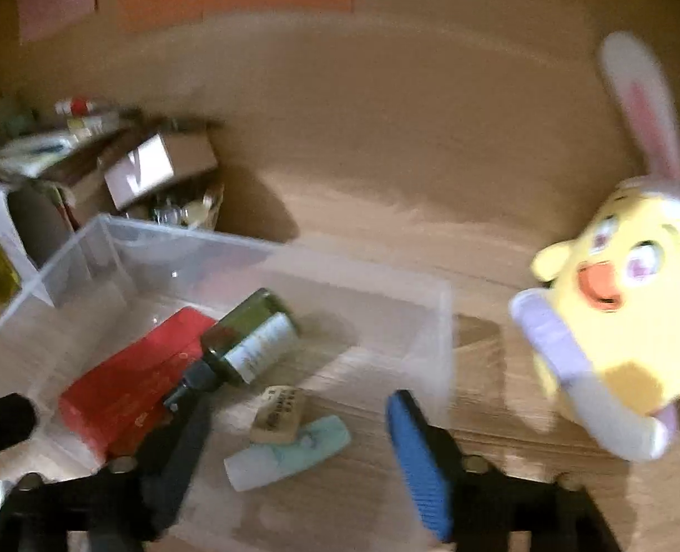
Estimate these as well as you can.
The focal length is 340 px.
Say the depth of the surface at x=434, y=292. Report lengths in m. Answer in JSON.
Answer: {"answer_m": 0.192}
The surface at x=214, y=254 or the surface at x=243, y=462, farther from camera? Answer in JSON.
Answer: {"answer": "surface at x=214, y=254"}
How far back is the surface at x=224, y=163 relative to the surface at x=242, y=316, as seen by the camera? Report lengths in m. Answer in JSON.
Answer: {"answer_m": 0.100}
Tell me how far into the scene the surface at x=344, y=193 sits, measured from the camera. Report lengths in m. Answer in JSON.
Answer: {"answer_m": 0.292}
